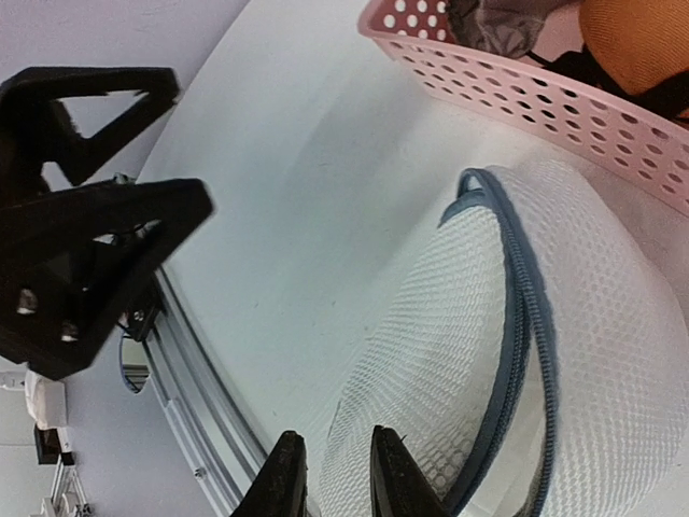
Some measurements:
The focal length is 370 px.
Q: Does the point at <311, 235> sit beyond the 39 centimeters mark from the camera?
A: No.
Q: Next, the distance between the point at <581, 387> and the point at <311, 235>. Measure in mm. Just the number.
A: 230
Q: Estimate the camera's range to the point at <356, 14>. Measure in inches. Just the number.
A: 12.5
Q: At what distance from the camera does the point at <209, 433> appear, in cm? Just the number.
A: 30.0
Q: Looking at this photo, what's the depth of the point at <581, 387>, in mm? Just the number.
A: 86
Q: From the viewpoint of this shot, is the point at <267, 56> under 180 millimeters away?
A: No.
